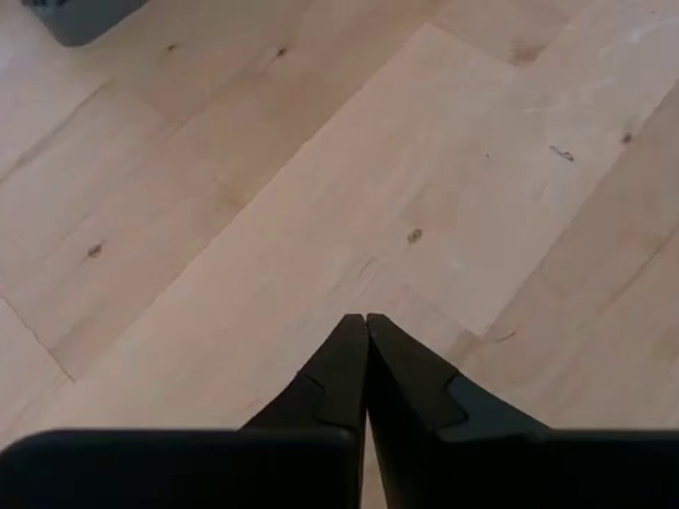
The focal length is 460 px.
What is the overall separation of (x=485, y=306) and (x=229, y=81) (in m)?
0.14

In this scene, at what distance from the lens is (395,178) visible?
6.77 inches

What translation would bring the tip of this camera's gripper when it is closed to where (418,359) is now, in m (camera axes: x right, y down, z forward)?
(0.006, -0.002, -0.031)

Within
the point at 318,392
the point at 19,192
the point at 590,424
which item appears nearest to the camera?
the point at 318,392

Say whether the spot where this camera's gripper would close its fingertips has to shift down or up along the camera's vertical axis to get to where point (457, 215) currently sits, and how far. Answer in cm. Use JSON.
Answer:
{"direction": "up", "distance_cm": 3.4}

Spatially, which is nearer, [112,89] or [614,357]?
[614,357]

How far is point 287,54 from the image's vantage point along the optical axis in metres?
0.20

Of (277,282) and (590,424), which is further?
(277,282)

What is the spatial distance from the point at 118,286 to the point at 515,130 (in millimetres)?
159

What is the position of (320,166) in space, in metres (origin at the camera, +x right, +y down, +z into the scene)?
(-0.008, -0.034, 0.177)

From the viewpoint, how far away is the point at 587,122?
6.84 inches

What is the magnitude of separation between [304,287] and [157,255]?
2.27 inches

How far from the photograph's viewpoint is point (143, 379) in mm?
152

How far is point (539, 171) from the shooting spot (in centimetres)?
16.8

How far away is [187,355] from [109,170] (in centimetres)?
8.7

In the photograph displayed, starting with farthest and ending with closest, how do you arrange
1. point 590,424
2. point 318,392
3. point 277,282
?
point 277,282 → point 590,424 → point 318,392

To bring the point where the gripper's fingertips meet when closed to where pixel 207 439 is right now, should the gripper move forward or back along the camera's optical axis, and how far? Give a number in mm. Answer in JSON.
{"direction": "back", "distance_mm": 75}

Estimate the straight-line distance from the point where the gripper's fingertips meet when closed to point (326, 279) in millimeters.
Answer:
53

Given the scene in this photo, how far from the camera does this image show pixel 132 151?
0.19 m

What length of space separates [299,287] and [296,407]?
0.10 m

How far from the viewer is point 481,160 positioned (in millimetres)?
172

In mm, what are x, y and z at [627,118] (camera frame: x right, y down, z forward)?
(107, -51, 173)

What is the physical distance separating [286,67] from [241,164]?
0.05m

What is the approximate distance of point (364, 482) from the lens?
0.430 ft

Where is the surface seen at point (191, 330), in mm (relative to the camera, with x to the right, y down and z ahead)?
(-51, 26, 157)

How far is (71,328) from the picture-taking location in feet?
0.53

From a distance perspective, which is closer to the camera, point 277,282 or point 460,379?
point 460,379
